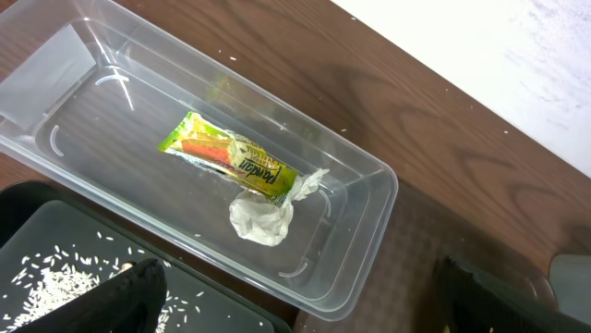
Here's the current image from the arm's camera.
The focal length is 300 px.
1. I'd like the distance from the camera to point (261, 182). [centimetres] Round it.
29 cm
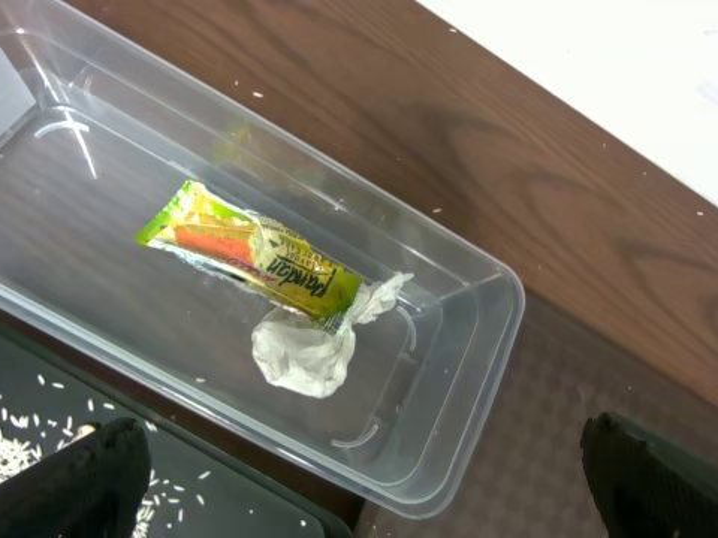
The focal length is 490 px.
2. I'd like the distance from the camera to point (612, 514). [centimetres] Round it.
8 cm
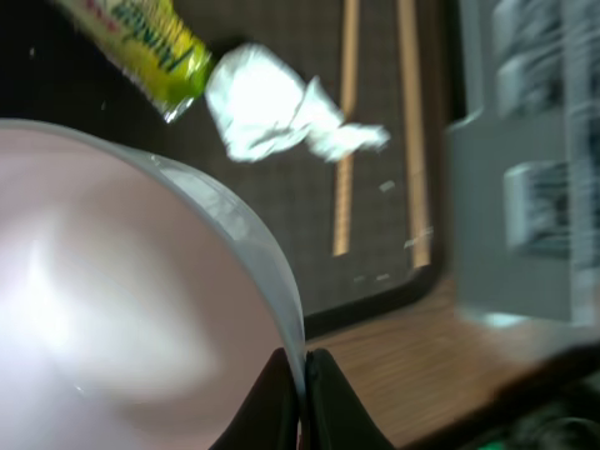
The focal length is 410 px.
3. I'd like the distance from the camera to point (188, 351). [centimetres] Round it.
14 cm
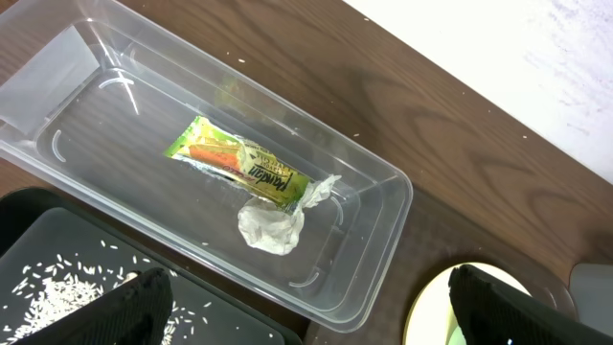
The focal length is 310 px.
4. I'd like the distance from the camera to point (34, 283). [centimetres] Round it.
25 cm
